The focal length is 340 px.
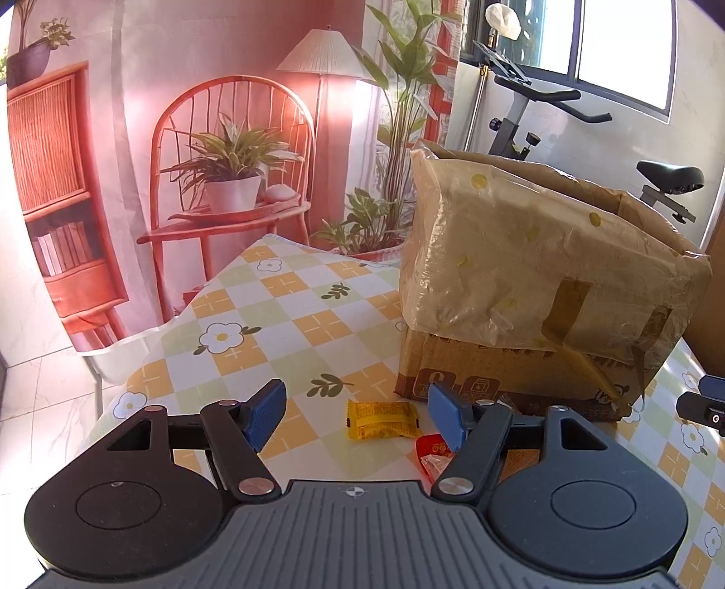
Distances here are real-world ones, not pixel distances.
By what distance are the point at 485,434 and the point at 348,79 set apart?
2.881 ft

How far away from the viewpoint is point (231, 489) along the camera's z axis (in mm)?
59

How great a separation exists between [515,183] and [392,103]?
0.81m

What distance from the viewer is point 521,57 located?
1158 mm

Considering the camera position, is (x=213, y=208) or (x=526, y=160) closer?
(x=213, y=208)

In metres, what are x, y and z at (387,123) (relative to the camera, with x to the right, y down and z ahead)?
(0.090, -0.520, 0.861)

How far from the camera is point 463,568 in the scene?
0.04 meters

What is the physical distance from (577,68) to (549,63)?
156mm

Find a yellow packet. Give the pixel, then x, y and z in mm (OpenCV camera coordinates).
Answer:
(383, 419), at (26, 103, 300)

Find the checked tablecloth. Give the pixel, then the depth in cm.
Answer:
[272, 326], 40.3 cm

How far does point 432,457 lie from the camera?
22.3 cm

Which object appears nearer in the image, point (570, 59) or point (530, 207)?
point (530, 207)

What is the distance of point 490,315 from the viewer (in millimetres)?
244

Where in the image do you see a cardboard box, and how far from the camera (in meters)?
(535, 281), 0.220 meters

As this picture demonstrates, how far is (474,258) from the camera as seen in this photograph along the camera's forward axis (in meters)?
0.22

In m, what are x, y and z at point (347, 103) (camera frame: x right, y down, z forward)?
(-0.020, -0.519, 0.759)

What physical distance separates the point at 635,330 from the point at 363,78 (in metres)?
0.83

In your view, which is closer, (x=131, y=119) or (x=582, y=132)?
(x=131, y=119)

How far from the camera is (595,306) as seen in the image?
0.727 feet

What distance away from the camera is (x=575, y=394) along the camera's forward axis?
280mm
